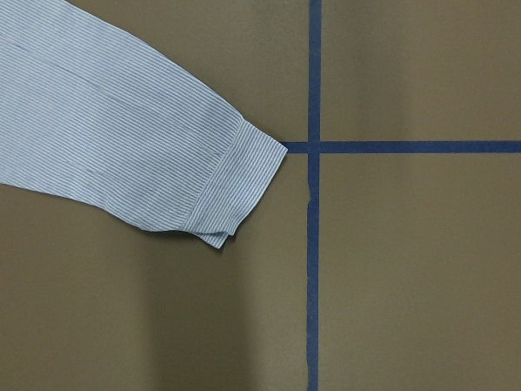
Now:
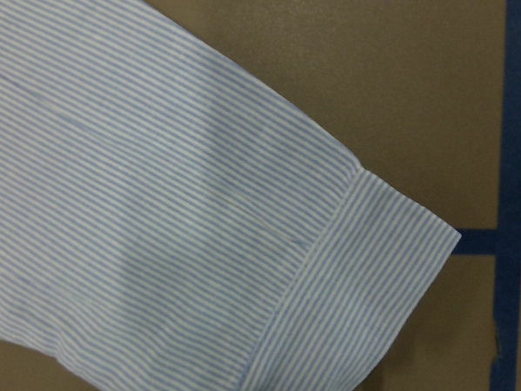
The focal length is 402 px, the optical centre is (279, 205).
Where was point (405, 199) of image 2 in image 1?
[264, 127]
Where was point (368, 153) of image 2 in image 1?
[249, 107]
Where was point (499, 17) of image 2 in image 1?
[306, 45]
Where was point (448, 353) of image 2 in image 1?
[287, 199]
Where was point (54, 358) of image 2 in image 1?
[103, 208]
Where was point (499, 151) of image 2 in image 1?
[308, 106]
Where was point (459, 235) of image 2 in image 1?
[288, 143]
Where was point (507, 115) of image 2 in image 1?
[311, 89]
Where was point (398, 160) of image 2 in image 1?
[262, 110]
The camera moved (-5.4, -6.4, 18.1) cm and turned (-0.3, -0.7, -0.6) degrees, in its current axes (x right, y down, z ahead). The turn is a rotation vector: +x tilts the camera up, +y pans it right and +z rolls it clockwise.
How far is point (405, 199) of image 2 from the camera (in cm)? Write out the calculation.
Same point in image 1: (264, 127)
Lens distortion: small
With the camera's turn undone = (264, 127) rotated by (0.3, 0.7, 0.6) degrees = (270, 125)
Parallax in x = 270 - 405 = -135 px
Pixels from centre = 270 - 279 = -9 px
Depth = (focal length × move right - pixels from centre × move ahead) / parallax = (402 × (-5.4) - (-9) × 18.1) / (-135) = (-2170.8 - (-162.9)) / (-135) = -2007.9 / (-135) = 14.9 cm
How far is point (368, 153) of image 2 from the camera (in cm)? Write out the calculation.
Same point in image 1: (249, 107)
Lens distortion: small
With the camera's turn undone = (249, 107) rotated by (0.3, 0.7, 0.6) degrees = (255, 105)
Parallax in x = 255 - 368 = -113 px
Pixels from centre = 255 - 279 = -24 px
Depth = (focal length × move right - pixels from centre × move ahead) / parallax = (402 × (-5.4) - (-24) × 18.1) / (-113) = (-2170.8 - (-434.4)) / (-113) = -1736.4 / (-113) = 15.4 cm
